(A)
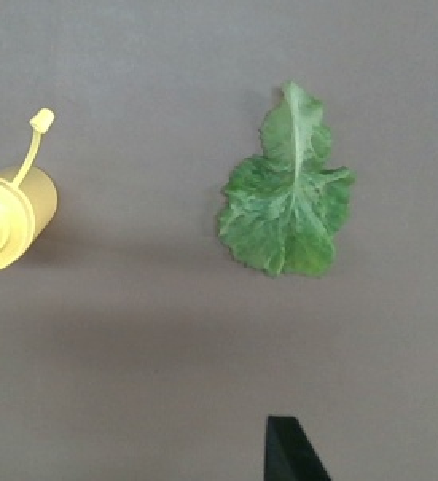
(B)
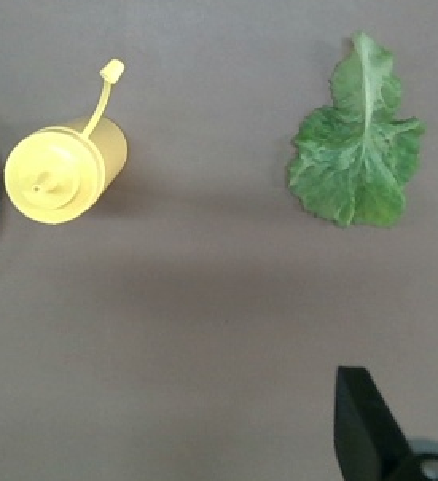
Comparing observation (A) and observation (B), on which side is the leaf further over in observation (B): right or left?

Right

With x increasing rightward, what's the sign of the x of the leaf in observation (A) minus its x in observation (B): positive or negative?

Negative

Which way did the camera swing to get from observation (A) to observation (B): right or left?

Left

